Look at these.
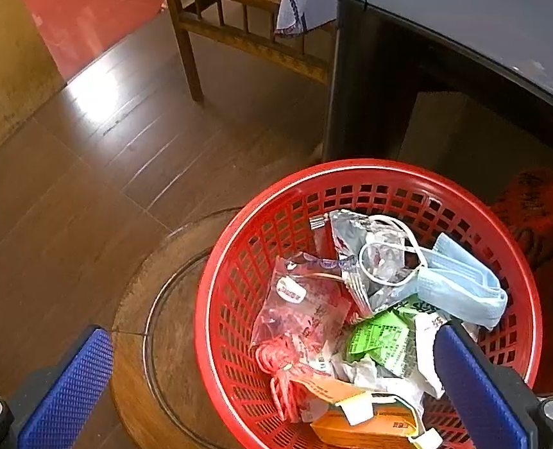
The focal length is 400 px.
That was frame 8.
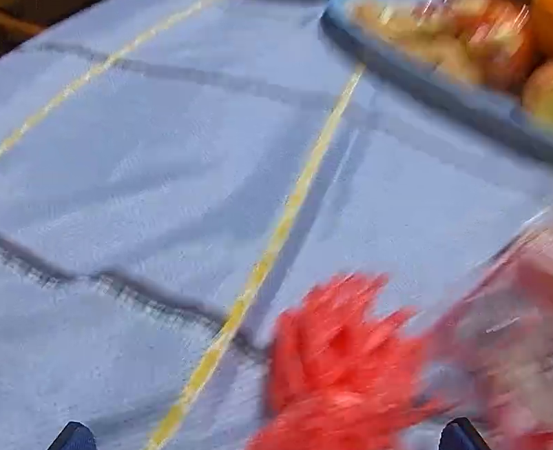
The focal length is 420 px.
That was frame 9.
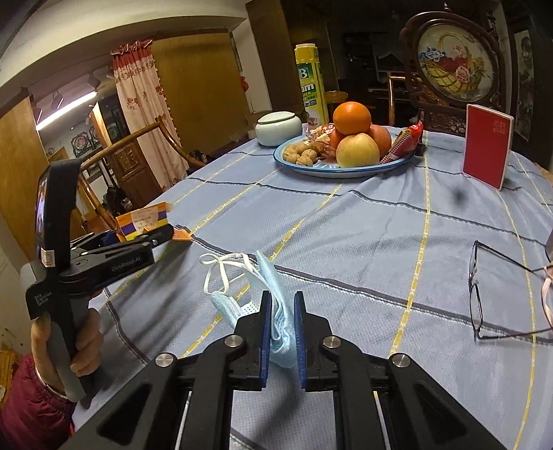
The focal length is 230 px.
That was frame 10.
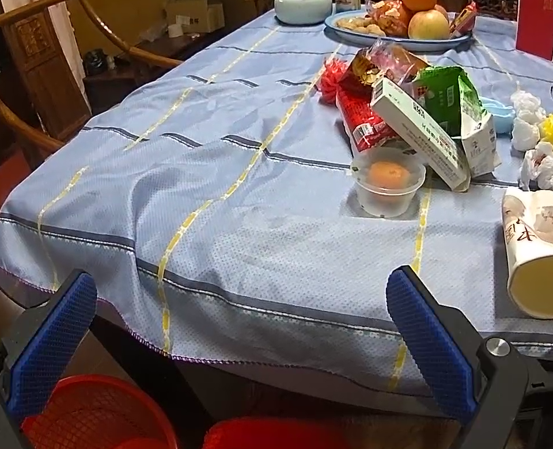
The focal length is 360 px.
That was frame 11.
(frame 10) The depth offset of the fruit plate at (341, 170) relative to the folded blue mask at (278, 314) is 21.3 cm.
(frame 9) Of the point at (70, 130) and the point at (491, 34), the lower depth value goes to the point at (70, 130).
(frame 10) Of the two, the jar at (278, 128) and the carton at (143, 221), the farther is the jar.
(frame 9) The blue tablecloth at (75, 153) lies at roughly 18.7 cm from the camera.
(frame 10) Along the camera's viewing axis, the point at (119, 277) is 13.5 cm out.
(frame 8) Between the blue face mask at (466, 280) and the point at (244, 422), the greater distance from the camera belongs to the blue face mask at (466, 280).
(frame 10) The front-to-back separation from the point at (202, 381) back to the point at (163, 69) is 137.7 cm.
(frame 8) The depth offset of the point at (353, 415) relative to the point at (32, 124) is -95.0 cm.
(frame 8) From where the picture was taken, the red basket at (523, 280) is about 21.1 cm away.
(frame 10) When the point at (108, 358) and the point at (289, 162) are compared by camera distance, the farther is the point at (289, 162).
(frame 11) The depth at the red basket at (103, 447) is 40.2 cm.
